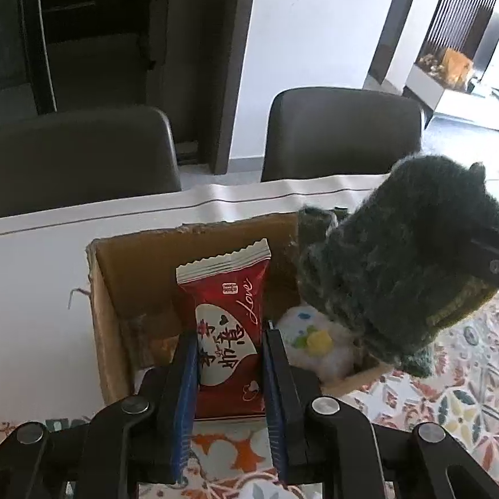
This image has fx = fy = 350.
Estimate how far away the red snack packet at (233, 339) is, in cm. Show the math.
Real size ~ 5.7 cm
Opposite edges: (222, 255), (244, 415)
Apparent size = sqrt((244 - 222)**2 + (415 - 255)**2) = 162 px
Depth = focal length * real size / apparent size = 350 * 5.7 / 162 = 12.3 cm
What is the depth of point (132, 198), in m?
0.50
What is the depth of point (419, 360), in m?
0.13
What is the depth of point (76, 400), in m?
0.32
